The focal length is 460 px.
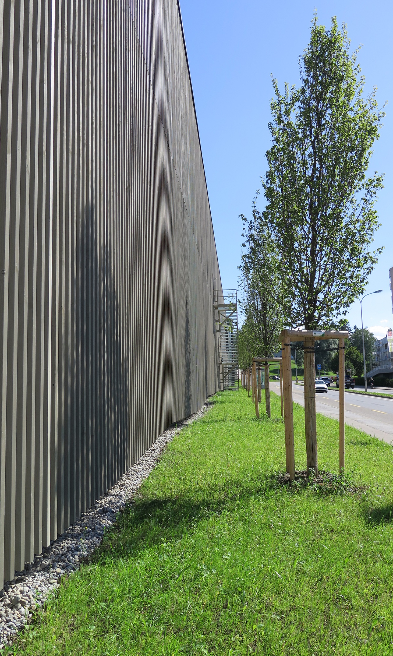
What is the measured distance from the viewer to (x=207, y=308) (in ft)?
82.1

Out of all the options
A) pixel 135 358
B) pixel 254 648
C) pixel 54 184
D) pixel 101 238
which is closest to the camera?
pixel 254 648

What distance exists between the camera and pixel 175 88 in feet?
44.0

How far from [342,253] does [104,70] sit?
4.10m

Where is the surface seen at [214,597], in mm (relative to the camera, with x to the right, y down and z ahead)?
(119, 1788, 3027)

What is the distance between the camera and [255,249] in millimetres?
12711

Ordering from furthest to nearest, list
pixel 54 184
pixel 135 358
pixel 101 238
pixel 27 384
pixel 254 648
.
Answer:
1. pixel 135 358
2. pixel 101 238
3. pixel 54 184
4. pixel 27 384
5. pixel 254 648

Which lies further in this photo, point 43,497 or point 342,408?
point 342,408

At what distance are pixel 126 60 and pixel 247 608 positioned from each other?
285 inches

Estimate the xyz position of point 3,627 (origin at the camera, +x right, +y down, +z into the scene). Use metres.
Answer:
(-1.11, 1.72, 2.62)

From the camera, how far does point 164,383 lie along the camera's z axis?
384 inches

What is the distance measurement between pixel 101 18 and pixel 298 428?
8.88 metres

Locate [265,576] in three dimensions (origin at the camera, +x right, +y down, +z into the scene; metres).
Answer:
(0.50, 1.81, 3.32)

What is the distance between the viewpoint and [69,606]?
2.89 metres

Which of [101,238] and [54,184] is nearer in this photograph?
[54,184]

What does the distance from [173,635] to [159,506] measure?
2311 mm

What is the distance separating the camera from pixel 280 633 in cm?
267

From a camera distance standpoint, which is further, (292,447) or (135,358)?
(135,358)

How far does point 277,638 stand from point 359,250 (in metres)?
5.47

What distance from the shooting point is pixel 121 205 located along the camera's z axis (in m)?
6.38

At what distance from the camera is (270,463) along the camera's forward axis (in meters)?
6.79

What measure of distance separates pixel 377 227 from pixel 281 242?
1.45 metres

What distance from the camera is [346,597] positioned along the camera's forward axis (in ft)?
10.3
